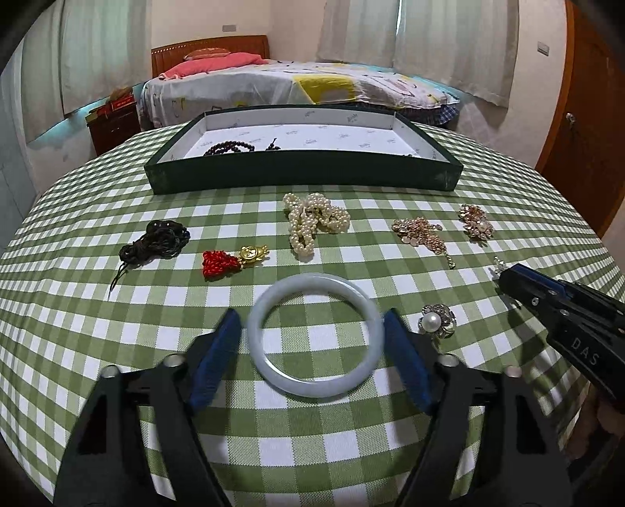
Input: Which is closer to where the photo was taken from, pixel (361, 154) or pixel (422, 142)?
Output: pixel (361, 154)
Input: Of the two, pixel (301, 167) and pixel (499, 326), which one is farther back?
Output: pixel (301, 167)
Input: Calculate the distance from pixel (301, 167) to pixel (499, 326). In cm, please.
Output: about 20.2 centimeters
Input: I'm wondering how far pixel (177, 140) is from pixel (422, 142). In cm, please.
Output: about 32.5 centimeters
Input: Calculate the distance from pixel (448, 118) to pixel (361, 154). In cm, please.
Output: about 147.4 centimeters
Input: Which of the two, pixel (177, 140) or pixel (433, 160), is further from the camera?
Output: pixel (177, 140)
